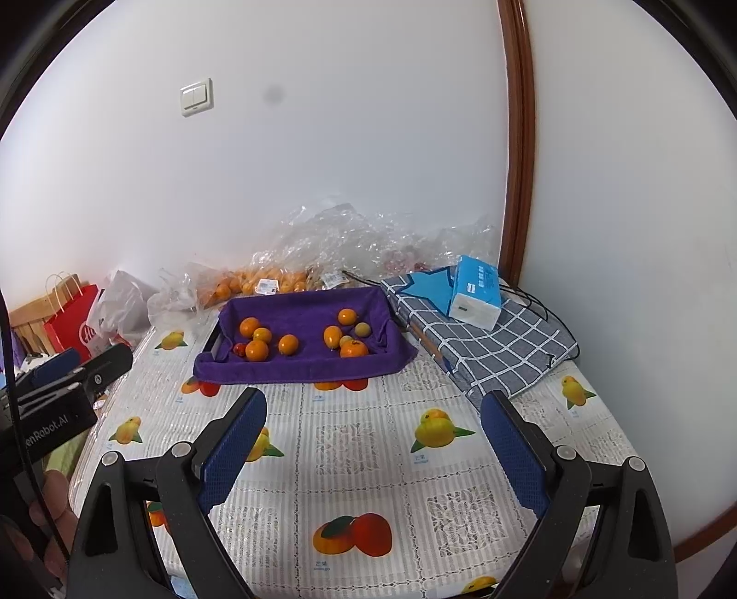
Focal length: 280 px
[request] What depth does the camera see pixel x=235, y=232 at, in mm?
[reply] 650 mm
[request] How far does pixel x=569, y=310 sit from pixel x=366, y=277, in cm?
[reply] 48.4 cm
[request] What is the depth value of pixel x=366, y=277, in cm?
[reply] 62.9 cm
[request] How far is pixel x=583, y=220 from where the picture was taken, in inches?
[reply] 17.8 in
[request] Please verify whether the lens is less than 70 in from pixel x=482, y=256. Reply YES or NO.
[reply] YES
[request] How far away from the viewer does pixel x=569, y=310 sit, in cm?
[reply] 55.0 cm
